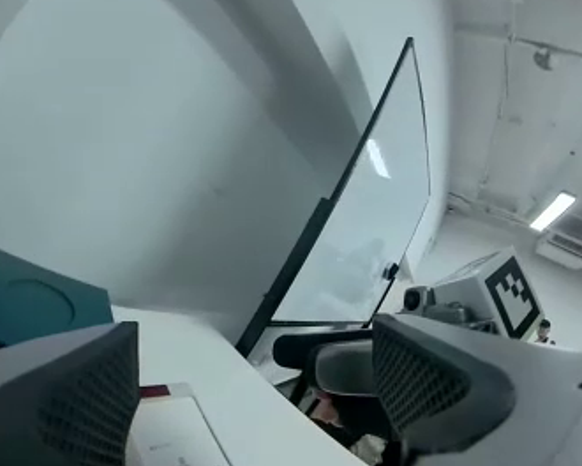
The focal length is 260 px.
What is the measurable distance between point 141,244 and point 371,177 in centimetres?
64.9

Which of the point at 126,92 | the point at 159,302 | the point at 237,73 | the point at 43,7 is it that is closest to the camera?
the point at 43,7

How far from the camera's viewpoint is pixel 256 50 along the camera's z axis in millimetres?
603

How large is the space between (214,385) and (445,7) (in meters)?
2.23

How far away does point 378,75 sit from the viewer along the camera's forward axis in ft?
2.81

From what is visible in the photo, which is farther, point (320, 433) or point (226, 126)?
point (226, 126)

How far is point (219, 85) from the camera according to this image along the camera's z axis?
576mm

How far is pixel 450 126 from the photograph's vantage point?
7.814 ft

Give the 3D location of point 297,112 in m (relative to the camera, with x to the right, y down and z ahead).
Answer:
(0.027, -0.399, 0.826)

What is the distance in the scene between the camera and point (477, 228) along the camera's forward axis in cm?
407.9

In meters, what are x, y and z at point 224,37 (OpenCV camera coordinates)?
(-0.150, -0.466, 0.521)

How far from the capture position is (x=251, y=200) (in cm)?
84.2

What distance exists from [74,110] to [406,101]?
0.89 m

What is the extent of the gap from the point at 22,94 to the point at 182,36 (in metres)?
0.35

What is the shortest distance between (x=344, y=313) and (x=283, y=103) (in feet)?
2.78

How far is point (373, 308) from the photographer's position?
153.2cm

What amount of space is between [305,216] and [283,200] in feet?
0.66

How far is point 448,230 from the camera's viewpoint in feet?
13.94

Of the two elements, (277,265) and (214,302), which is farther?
(277,265)

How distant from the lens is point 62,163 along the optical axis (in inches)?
15.17

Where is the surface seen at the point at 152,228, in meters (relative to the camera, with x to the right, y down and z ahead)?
(-0.343, -0.005, 0.611)

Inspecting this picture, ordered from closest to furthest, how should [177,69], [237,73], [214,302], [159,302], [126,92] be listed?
[126,92] → [177,69] → [237,73] → [159,302] → [214,302]

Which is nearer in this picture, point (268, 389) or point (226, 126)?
point (268, 389)
